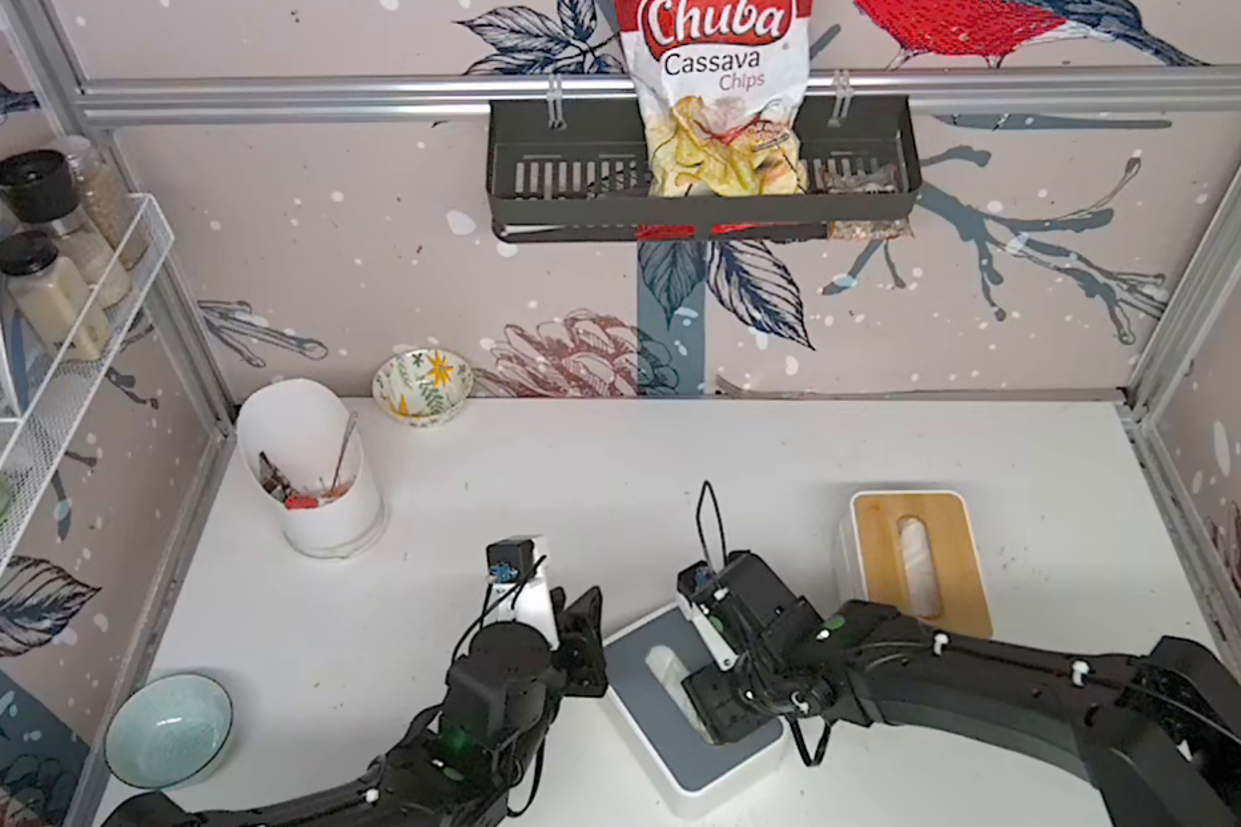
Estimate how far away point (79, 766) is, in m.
0.965
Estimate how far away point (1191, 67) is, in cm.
96.7
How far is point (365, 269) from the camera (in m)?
1.130
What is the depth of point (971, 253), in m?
1.151
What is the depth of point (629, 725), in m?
0.889
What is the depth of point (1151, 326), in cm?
120.1
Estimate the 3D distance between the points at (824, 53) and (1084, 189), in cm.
35.2
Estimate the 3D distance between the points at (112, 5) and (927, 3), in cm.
76.1
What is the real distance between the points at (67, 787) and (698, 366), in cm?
83.6
